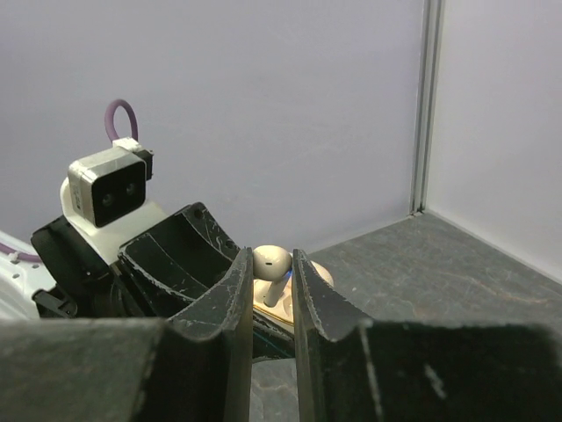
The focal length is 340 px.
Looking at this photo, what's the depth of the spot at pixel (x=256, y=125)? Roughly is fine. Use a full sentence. Along the camera's viewing axis, the spot at pixel (x=256, y=125) is 699 millimetres out.
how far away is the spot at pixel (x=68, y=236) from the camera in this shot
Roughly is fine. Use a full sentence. Measured from the camera, the spot at pixel (x=68, y=236) is 266 millimetres away.
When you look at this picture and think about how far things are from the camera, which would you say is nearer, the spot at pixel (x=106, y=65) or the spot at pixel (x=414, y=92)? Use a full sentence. Of the spot at pixel (x=106, y=65) and the spot at pixel (x=414, y=92), the one in front from the camera's view is the spot at pixel (x=106, y=65).
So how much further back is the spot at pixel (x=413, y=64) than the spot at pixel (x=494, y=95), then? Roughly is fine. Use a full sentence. The depth gap between the spot at pixel (x=494, y=95) and the farther spot at pixel (x=413, y=64) is 104 millimetres.
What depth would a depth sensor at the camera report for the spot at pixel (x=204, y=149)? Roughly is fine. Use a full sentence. The camera sees the spot at pixel (x=204, y=149) at a depth of 679 millimetres.
